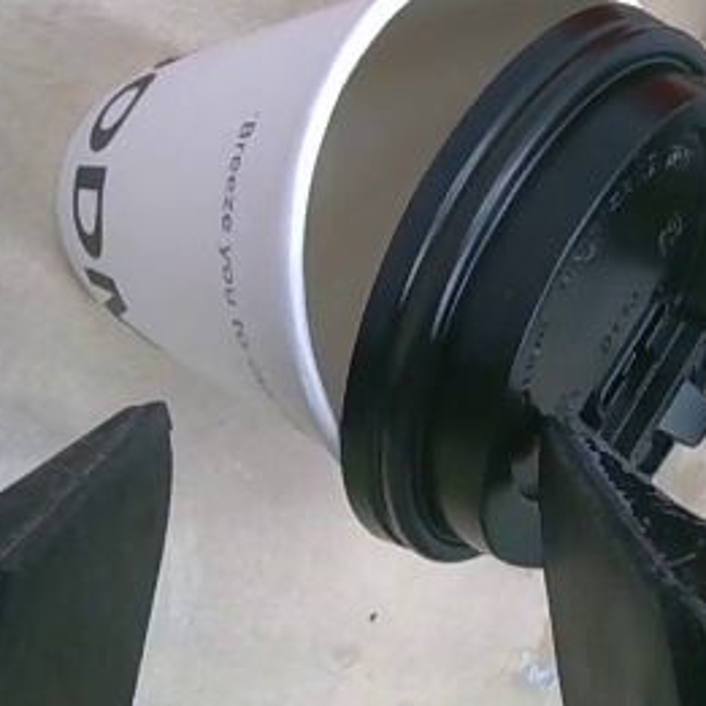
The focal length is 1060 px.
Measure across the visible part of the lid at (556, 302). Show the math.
True span ≈ 7.7 cm
Edges: (484, 550), (643, 11)
Span in pixels = √((643 - 484)² + (550 - 11)²) = 562 px
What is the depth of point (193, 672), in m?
0.26
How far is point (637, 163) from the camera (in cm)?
13.7
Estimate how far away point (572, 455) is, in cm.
12.7
